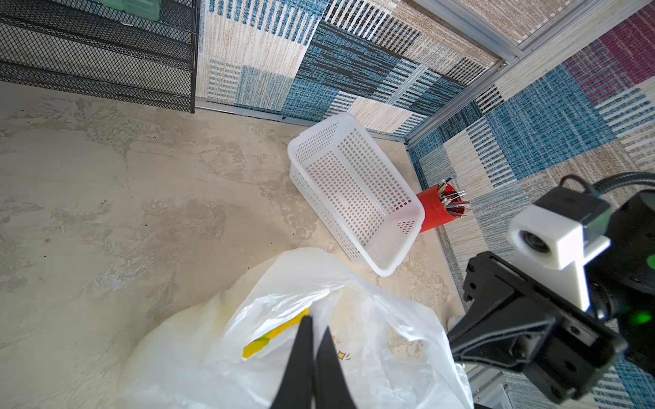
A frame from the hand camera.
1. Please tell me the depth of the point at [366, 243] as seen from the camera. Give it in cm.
Its depth is about 63.0 centimetres.
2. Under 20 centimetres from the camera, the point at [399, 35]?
no
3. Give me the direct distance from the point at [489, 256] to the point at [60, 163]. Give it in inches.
25.3 inches or so.
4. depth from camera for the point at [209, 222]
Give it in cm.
About 46.6 centimetres.
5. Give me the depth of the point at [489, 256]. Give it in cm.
23.2 centimetres, roughly.
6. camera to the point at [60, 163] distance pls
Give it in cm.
Its depth is about 39.0 centimetres.
